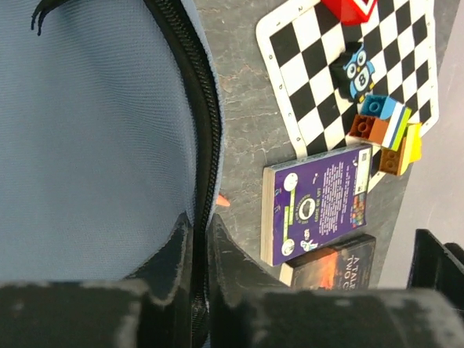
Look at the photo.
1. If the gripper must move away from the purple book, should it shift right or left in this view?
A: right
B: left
B: left
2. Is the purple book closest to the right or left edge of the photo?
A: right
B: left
A: right
